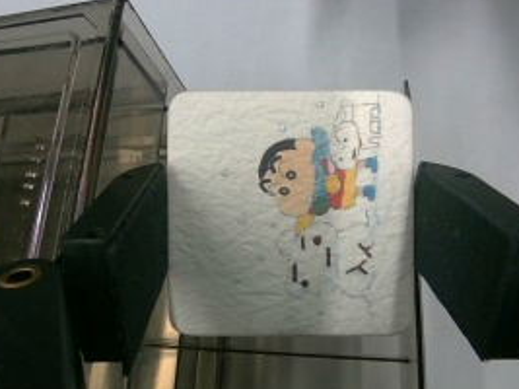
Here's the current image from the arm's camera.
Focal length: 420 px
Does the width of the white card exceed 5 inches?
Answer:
no
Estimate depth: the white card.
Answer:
3.8 inches
